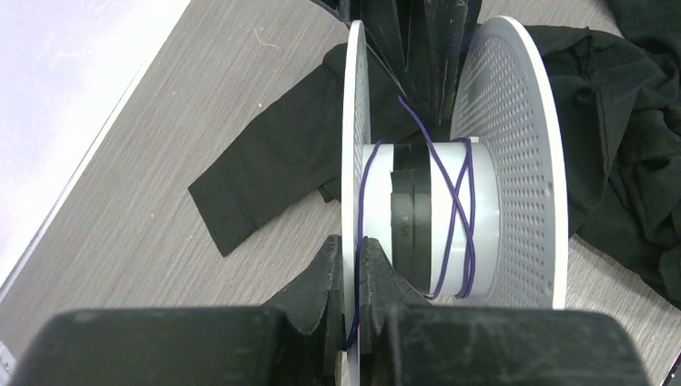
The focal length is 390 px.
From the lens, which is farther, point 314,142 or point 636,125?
point 314,142

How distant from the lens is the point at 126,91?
598 mm

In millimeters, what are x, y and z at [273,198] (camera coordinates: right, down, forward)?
(-76, 7, 455)

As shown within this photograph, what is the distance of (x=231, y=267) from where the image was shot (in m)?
0.47

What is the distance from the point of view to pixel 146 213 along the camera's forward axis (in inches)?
20.81

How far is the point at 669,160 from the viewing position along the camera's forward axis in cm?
28.4

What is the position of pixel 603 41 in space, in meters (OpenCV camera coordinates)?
(0.237, -0.137, 0.345)

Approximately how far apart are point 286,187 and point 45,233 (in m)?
0.40

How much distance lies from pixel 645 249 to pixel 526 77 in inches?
9.92

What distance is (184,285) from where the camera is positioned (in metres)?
0.48

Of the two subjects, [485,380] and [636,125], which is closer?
[485,380]

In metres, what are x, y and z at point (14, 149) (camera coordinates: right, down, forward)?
(-0.434, -0.057, 0.536)

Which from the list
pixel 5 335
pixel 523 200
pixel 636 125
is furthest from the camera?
pixel 5 335

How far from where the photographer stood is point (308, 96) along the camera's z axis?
18.90 inches

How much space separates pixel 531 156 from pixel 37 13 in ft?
1.96

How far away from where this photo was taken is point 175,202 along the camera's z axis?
0.52m

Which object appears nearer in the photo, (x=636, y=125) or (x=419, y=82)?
(x=419, y=82)

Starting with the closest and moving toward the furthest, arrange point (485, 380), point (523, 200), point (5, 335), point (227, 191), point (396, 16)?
point (485, 380)
point (523, 200)
point (396, 16)
point (227, 191)
point (5, 335)

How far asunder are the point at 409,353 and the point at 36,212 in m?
0.73

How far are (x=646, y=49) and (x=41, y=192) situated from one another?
773mm

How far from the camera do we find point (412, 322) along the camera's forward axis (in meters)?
0.03

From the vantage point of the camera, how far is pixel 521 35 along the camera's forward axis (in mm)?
135

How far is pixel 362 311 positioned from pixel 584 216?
30.8cm
